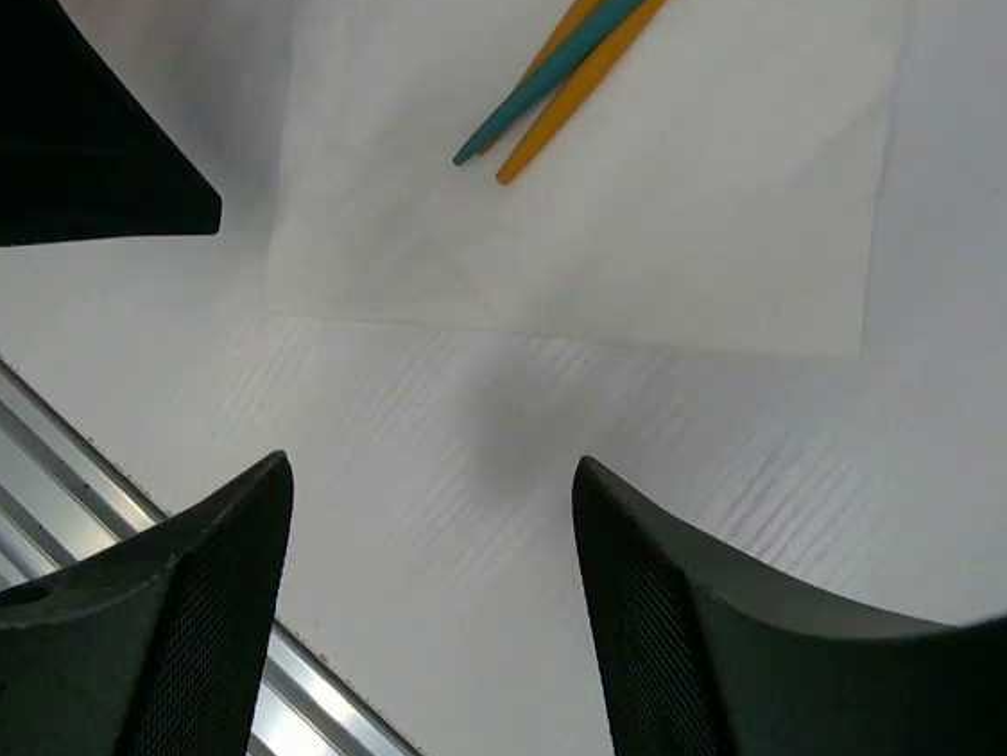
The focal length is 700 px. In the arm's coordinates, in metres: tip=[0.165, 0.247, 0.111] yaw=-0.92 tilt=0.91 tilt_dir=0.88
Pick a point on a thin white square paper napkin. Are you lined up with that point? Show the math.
Thin white square paper napkin: at (697, 210)
Going straight down, the gripper lands at: (513, 440)
Error right in the image: about 0.060 m
Error up in the image: about 0.076 m
Image right, in the arm's axes = (cos(yaw), sin(yaw)) = (cos(-0.92), sin(-0.92)) = (0.606, -0.796)
Image up, in the arm's axes = (-sin(yaw), cos(yaw)) = (0.796, 0.606)
Move = error right * image right + error up * image up = 0.060 * (0.606, -0.796) + 0.076 * (0.796, 0.606) = (0.097, -0.002) m
Target = tip + move = (0.165, 0.247) + (0.097, -0.002) = (0.262, 0.245) m
Length of the move = sqrt(0.097^2 + (-0.002)^2) = 0.097 m
Lined up (within 0.02 m)? 0.097 >= 0.02, so no
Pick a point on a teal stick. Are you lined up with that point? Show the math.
Teal stick: at (515, 106)
Going straight down, the gripper lands at: (513, 440)
Error right in the image: about 0.001 m
Error up in the image: about 0.112 m
Image right, in the arm's axes = (cos(yaw), sin(yaw)) = (cos(-0.92), sin(-0.92)) = (0.606, -0.796)
Image up, in the arm's axes = (-sin(yaw), cos(yaw)) = (0.796, 0.606)
Move = error right * image right + error up * image up = 0.001 * (0.606, -0.796) + 0.112 * (0.796, 0.606) = (0.090, 0.067) m
Target = tip + move = (0.165, 0.247) + (0.090, 0.067) = (0.255, 0.314) m
Length of the move = sqrt(0.090^2 + 0.067^2) = 0.112 m
Lined up (within 0.02 m)? 0.112 >= 0.02, so no
